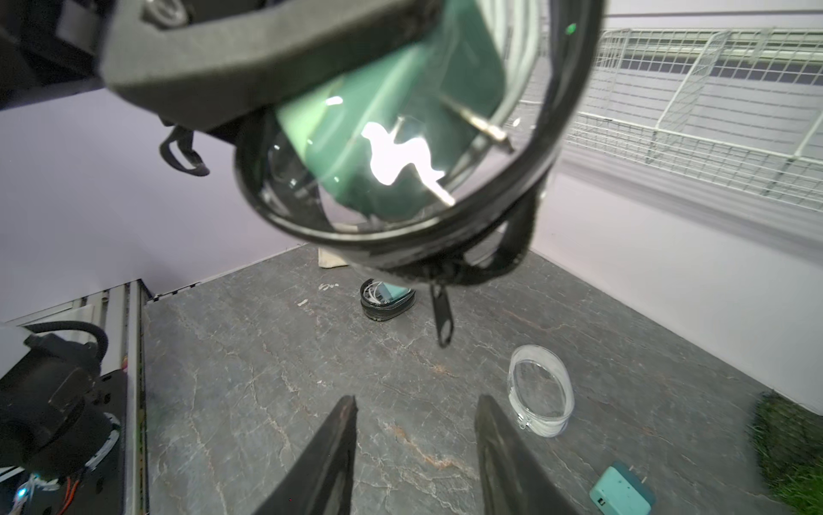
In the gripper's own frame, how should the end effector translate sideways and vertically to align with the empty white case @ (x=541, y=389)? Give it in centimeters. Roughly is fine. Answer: 18 right; 26 down
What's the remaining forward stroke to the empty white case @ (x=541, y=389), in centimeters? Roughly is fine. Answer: 22
